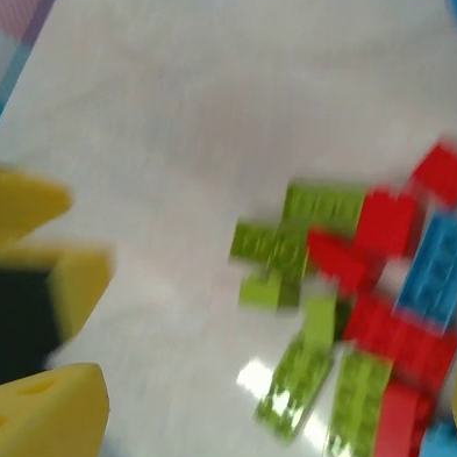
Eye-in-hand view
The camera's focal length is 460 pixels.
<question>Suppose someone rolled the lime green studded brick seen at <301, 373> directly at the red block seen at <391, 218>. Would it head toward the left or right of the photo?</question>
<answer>right</answer>
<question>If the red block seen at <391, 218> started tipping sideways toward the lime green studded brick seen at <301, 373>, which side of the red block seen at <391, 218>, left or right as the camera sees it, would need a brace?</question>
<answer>left</answer>
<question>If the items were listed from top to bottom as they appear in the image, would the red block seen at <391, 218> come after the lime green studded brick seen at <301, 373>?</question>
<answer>no</answer>
